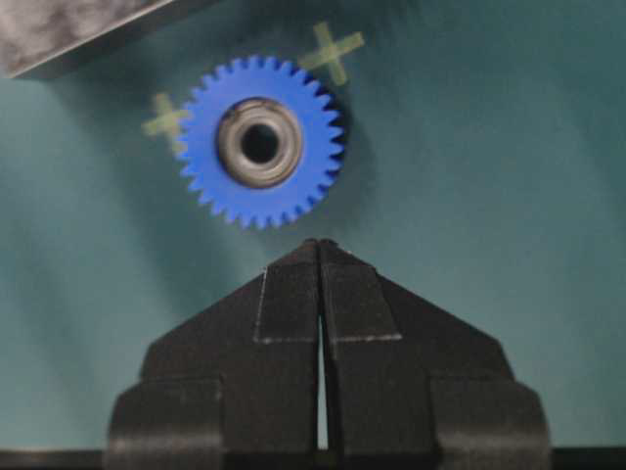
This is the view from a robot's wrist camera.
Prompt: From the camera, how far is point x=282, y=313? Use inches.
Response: Approximately 4.1 in

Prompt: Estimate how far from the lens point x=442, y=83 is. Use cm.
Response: Approximately 24.6 cm

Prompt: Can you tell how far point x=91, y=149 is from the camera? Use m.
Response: Approximately 0.270 m

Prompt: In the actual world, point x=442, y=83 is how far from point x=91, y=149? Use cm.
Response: Approximately 14.8 cm

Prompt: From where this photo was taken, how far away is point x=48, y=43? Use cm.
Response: Approximately 24.2 cm

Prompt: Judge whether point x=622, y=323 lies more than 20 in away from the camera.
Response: No

